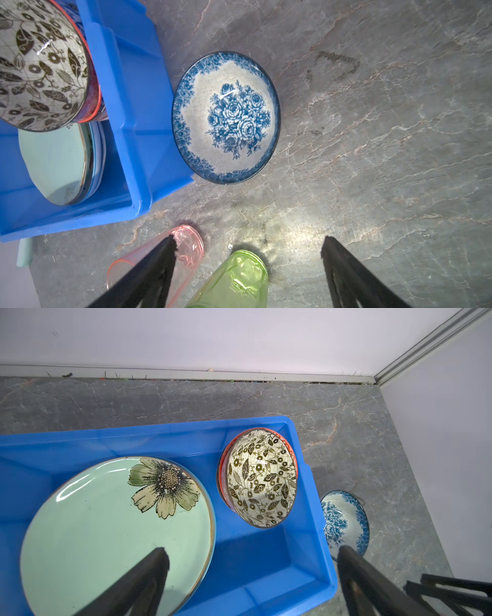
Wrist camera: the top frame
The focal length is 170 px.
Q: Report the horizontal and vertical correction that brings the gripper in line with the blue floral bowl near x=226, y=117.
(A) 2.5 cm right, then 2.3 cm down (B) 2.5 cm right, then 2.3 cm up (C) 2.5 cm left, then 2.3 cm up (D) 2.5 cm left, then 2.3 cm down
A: C
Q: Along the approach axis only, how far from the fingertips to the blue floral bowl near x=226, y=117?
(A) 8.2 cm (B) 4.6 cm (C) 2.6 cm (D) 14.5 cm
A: D
